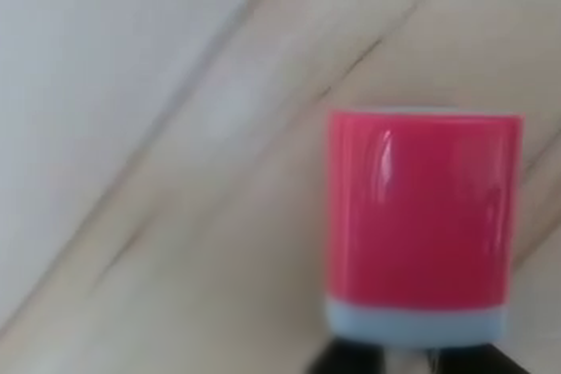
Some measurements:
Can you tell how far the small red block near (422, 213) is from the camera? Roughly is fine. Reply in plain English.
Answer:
Estimated at 3 inches.
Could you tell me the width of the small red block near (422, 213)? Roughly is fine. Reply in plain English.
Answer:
1 inch wide.
